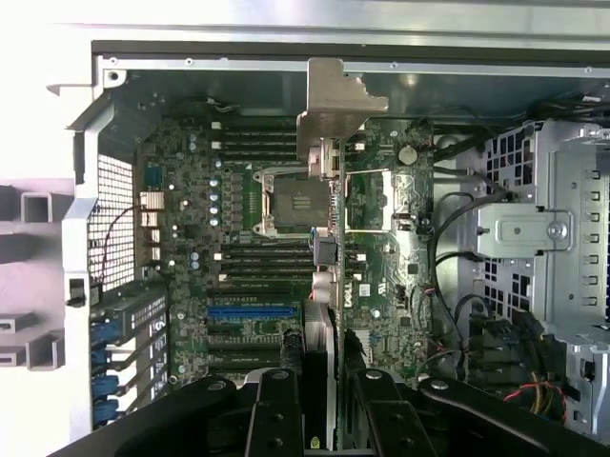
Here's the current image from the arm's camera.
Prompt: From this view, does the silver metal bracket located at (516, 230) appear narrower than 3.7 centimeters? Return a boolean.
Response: false

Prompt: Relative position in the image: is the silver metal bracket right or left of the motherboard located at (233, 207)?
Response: right

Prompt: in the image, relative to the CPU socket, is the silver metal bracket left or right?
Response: right

